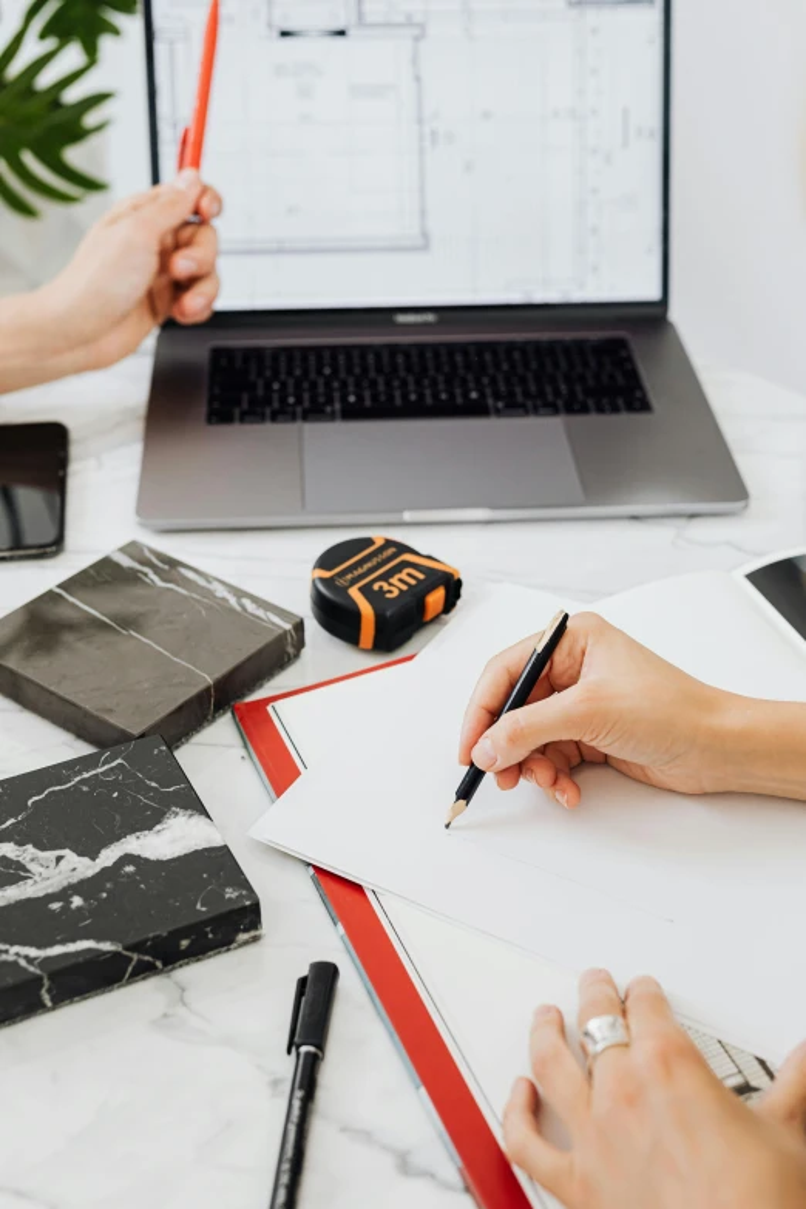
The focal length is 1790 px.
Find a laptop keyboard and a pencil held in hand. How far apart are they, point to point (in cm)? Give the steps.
Laptop keyboard: at (423, 380), depth ≈ 109.8 cm
Pencil held in hand: at (513, 704), depth ≈ 78.4 cm
Offset in the image plane ≈ 18.5 cm
Depth offset = 109.8 - 78.4 = 31.4 cm
Distance = sqrt(offset in the image plane^2 + depth offset^2) = sqrt(18.5^2 + 31.4^2) = 36.4 cm
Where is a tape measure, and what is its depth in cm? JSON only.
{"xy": [380, 592], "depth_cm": 88.3}
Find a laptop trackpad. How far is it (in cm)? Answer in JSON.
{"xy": [439, 465], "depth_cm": 102.4}
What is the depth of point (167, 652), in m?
0.843
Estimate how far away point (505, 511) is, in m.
0.991
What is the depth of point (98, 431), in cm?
108.9
